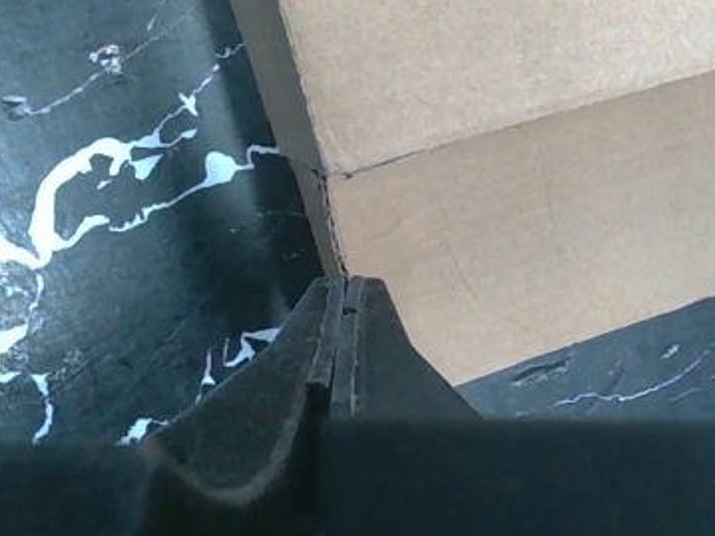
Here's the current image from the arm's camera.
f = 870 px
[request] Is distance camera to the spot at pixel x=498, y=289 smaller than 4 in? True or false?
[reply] false
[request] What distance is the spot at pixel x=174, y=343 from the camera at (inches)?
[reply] Approximately 7.5 in.
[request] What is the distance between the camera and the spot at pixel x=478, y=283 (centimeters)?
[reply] Its depth is about 20.1 cm.
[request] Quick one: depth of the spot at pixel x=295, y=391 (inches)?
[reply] Somewhere near 3.7 in.
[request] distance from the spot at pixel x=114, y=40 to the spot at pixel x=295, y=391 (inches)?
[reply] I'd say 4.4 in.
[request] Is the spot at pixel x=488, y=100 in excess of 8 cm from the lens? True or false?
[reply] true
